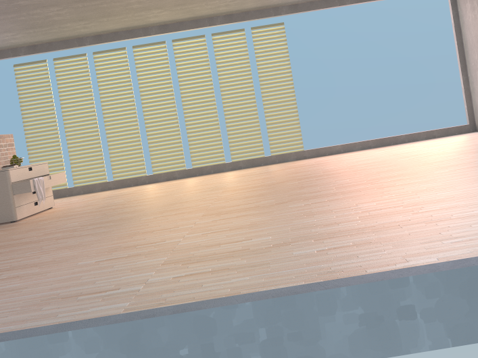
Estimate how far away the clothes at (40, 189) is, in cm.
705.6
